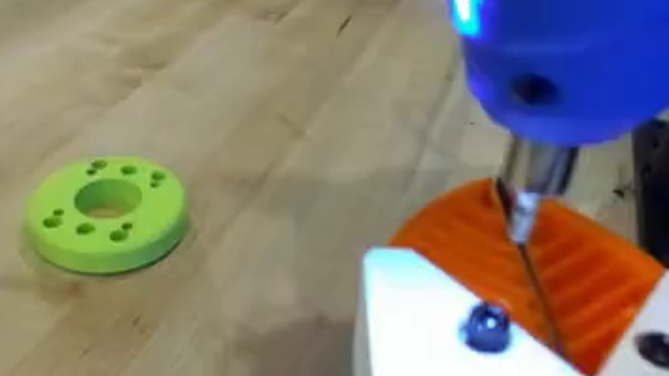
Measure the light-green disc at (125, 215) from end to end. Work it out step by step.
True size ≈ 8.8 cm
Edge pixels: (25, 215), (186, 215)
Apparent size = 186 - 25 = 161 px
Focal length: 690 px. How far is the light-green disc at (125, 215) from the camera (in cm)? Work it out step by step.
Distance = focal length × true size / apparent size = 690 × 8.8 / 161 = 37.7 cm
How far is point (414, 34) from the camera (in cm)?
69.4
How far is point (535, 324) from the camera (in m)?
0.126
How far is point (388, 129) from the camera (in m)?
0.539
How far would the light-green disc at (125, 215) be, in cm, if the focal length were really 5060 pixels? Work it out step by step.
Distance = focal length × true size / apparent size = 5060 × 8.8 / 161 = 276.6 cm
